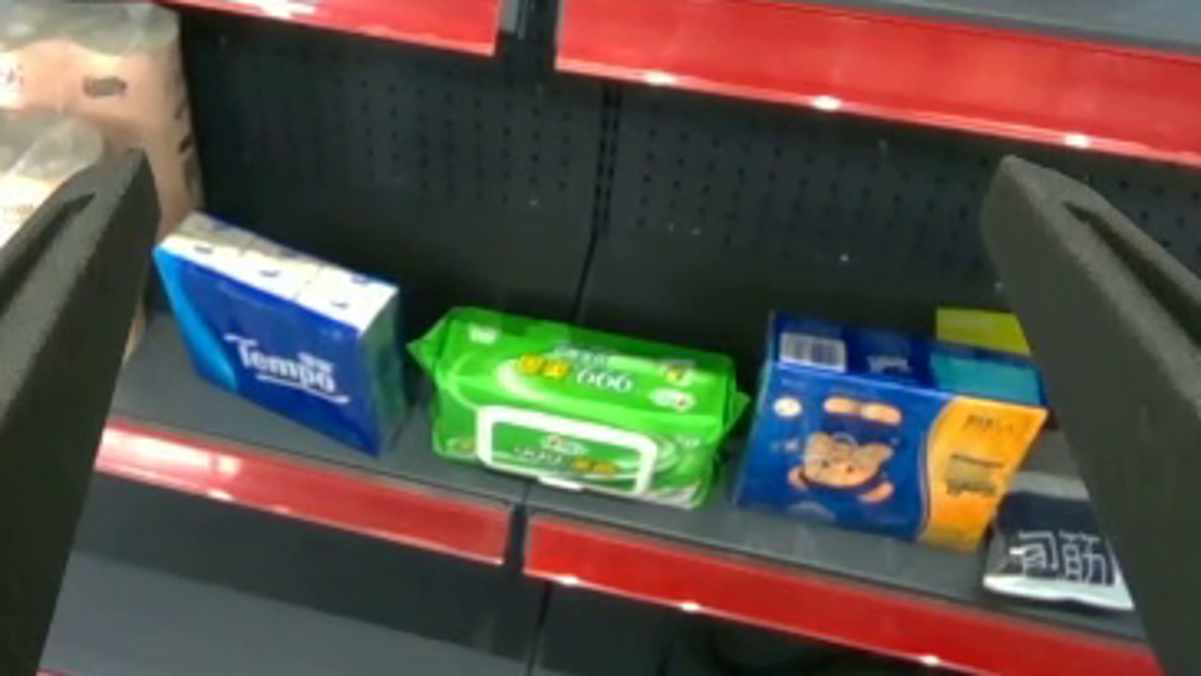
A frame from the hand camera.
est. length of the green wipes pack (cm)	17
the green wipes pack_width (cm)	10
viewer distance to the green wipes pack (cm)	64
